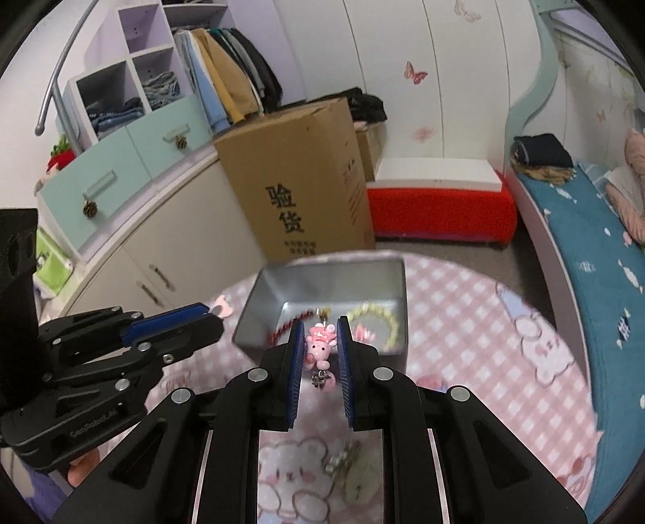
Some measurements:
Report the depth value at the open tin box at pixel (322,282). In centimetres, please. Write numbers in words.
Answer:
Twenty-six centimetres.
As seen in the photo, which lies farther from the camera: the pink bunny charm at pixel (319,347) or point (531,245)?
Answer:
Point (531,245).
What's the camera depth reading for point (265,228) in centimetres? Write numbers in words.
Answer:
One hundred five centimetres.
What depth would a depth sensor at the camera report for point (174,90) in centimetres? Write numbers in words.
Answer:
Seventy-three centimetres.
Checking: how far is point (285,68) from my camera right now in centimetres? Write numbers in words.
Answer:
One hundred three centimetres.
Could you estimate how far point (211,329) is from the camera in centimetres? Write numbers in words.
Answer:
Thirteen centimetres.
